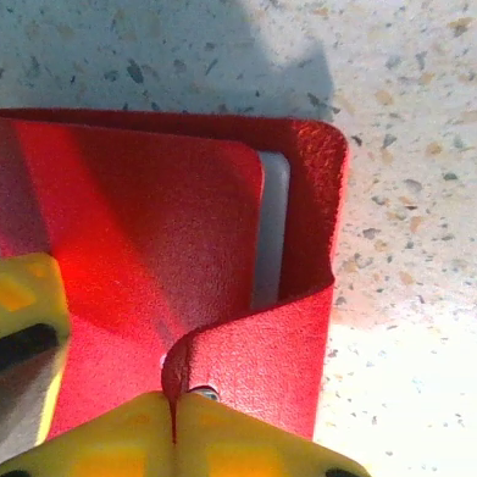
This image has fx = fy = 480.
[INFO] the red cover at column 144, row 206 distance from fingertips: 1.7 in
